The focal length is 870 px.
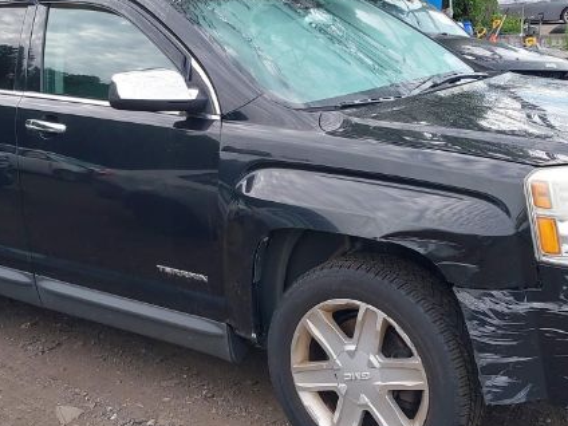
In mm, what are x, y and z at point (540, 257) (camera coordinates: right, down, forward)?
(792, 138, 2679)

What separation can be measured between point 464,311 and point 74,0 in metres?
2.22

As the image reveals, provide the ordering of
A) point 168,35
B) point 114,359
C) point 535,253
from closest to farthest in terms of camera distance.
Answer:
point 535,253
point 168,35
point 114,359

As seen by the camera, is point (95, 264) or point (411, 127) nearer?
point (411, 127)

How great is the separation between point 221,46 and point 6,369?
80.6 inches

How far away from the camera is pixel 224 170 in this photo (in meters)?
3.26

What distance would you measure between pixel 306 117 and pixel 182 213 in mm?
635

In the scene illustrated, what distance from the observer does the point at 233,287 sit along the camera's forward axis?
131 inches

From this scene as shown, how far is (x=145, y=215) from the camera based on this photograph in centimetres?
352

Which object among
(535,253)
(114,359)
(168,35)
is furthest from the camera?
(114,359)

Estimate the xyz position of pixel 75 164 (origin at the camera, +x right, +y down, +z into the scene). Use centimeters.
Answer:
(-89, -21, 370)

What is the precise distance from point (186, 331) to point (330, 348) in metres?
0.71

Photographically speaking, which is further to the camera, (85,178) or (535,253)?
(85,178)

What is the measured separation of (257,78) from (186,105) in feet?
1.01

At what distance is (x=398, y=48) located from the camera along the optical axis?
13.5 ft

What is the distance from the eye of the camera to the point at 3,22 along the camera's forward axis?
4130 millimetres

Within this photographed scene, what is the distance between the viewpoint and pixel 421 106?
3395 mm

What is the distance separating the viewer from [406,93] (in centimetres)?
365

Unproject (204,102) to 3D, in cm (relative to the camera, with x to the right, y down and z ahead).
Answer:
(-30, -42, 329)

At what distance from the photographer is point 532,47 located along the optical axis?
41.8 ft

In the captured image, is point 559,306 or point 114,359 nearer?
point 559,306

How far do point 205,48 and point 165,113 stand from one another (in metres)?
0.30

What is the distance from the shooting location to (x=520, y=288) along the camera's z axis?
2.72 meters
